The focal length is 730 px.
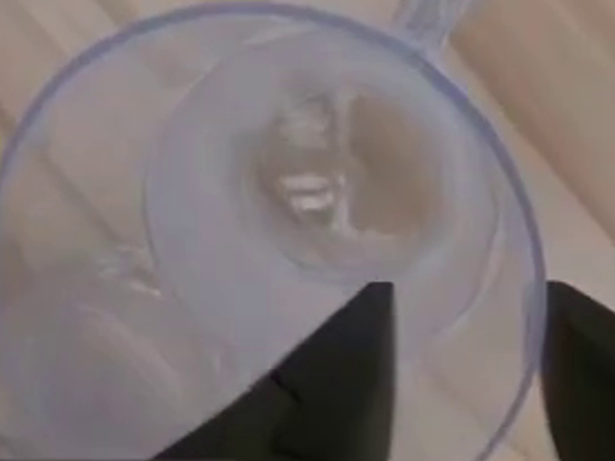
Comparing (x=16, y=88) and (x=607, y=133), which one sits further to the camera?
(x=16, y=88)

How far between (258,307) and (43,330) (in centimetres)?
5.7

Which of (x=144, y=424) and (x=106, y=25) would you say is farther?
(x=144, y=424)

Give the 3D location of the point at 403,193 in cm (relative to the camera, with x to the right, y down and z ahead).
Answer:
(2.3, -0.9, 17.1)

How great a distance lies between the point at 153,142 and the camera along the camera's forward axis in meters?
0.18

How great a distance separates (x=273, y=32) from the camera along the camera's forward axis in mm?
168

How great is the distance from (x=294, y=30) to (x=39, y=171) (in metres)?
0.07

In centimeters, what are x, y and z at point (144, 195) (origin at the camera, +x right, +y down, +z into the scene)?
(-3.9, -0.9, 18.4)

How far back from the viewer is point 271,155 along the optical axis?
0.17m

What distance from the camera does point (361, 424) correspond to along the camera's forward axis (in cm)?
6.8

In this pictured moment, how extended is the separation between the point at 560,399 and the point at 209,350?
0.12 meters

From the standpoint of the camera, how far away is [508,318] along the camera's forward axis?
0.573ft

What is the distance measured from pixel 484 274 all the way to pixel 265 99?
0.220 ft

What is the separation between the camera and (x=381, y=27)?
16.3cm

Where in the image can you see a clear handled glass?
[269, 229]

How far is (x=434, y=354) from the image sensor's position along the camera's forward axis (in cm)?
18.0

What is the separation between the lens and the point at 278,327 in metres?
0.19
